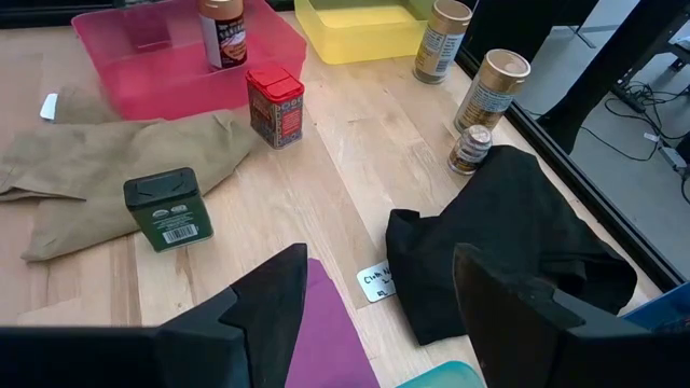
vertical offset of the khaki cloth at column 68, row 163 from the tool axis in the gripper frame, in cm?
4.3 centimeters down.
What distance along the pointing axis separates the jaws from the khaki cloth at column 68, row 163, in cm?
26.5 centimeters.
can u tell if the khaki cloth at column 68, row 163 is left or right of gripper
Left.
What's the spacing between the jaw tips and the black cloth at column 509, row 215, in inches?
12.9 inches.
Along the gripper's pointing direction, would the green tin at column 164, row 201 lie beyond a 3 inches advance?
Yes.
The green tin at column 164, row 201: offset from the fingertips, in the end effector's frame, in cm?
16.6 centimeters left, 5.2 centimeters down and 17.9 centimeters forward.
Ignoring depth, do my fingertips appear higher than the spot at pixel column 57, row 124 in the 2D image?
No.
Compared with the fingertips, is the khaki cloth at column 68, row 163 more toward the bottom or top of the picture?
Top.
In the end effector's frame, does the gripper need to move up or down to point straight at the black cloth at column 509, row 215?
Down.
